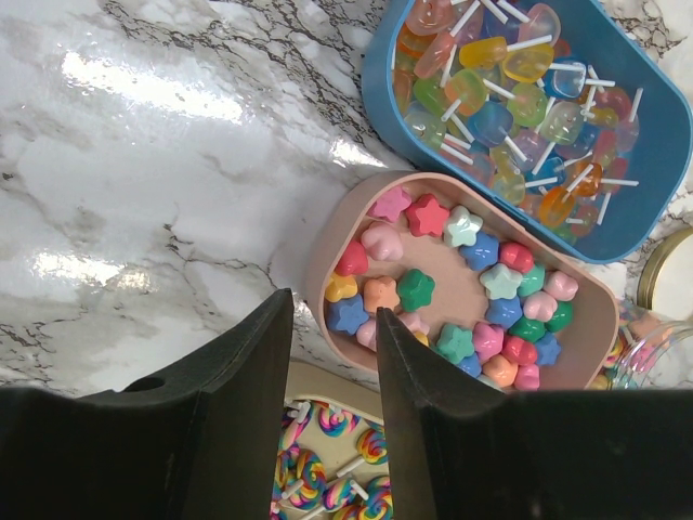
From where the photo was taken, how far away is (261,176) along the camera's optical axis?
0.693 feet

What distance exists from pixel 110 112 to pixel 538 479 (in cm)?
21.0

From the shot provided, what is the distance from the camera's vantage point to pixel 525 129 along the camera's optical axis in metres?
0.227

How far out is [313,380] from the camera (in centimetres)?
22.0

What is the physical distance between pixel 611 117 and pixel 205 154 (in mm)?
224

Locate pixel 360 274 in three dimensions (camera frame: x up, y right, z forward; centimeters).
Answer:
(-0.5, 0.6, 23.4)

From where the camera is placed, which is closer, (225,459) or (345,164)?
(225,459)

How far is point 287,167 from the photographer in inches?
8.42

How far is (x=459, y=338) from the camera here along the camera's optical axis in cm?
25.3

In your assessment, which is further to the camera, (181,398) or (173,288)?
(173,288)

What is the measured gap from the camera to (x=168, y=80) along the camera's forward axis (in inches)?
7.41

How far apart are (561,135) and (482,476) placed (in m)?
0.235

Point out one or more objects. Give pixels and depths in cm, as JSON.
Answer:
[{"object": "gold lid", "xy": [663, 271], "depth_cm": 31.5}, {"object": "blue tray", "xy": [520, 98], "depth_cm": 21.9}, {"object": "beige tray", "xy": [336, 455], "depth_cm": 26.2}, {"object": "pink tray", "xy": [466, 286], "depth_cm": 25.8}]

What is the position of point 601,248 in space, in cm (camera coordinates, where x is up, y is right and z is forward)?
(1.0, 15.1, 25.1)

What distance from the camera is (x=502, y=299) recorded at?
25.9cm

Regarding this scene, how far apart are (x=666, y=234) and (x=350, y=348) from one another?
0.258 m

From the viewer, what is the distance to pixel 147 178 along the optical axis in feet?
0.643

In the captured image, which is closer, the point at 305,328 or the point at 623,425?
the point at 623,425
